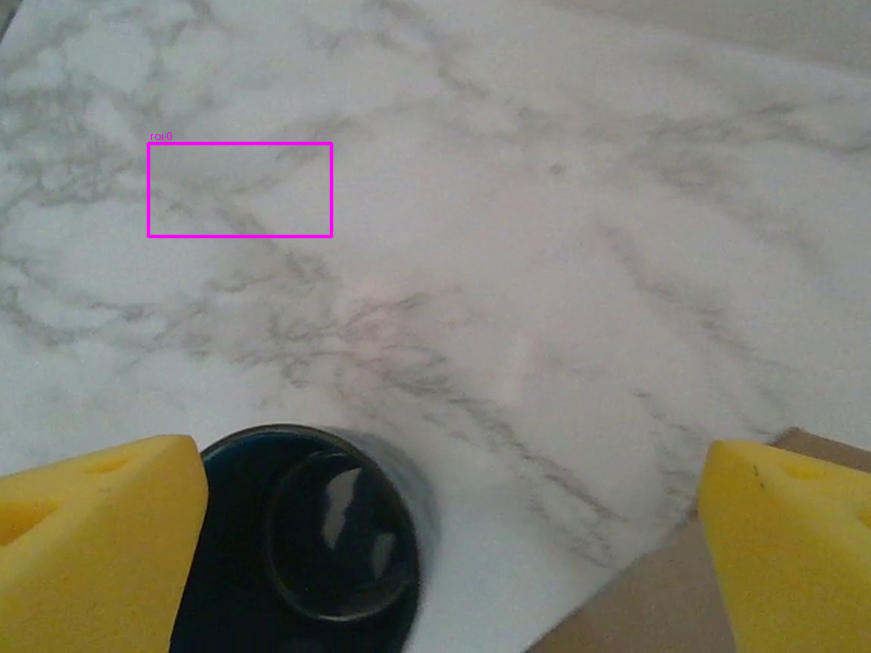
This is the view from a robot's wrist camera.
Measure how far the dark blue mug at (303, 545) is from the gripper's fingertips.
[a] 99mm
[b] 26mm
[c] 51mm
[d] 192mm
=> d
